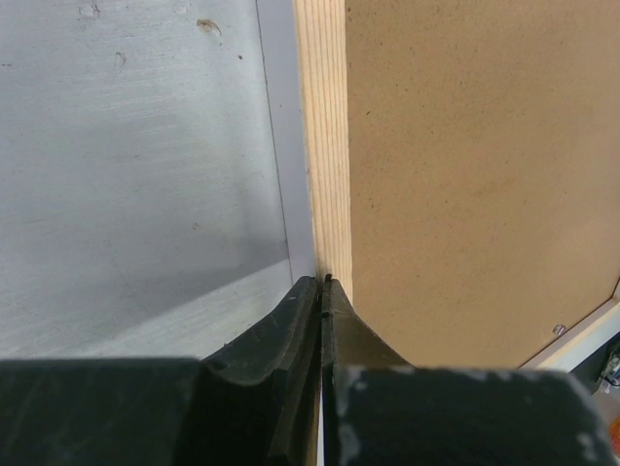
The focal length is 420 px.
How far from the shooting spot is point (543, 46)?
176mm

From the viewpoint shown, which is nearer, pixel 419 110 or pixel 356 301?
pixel 419 110

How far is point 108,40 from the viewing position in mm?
103

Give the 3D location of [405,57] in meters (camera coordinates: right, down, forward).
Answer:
(0.032, -0.059, 0.141)

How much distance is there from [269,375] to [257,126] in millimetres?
87

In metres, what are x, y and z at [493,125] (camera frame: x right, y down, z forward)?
(0.081, -0.047, 0.181)

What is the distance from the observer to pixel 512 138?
0.19m

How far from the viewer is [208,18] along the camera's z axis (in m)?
0.11

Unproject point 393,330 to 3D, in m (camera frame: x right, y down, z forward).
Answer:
(0.042, 0.048, 0.206)

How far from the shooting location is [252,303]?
165mm

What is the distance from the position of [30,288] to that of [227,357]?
0.242ft

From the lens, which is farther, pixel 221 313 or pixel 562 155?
pixel 562 155

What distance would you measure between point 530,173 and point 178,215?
0.18m

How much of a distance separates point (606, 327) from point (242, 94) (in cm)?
52.0

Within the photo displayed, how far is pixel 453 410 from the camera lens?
0.101 feet

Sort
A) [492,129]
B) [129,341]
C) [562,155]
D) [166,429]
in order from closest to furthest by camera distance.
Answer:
1. [166,429]
2. [129,341]
3. [492,129]
4. [562,155]

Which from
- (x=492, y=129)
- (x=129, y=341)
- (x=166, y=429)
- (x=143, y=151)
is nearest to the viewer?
(x=166, y=429)

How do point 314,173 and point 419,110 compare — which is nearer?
point 314,173

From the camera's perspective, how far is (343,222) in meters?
0.15

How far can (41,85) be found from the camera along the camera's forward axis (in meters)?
0.10

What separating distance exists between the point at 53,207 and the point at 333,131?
79 millimetres

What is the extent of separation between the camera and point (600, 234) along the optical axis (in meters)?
0.30

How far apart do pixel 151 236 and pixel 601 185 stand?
28.0 centimetres
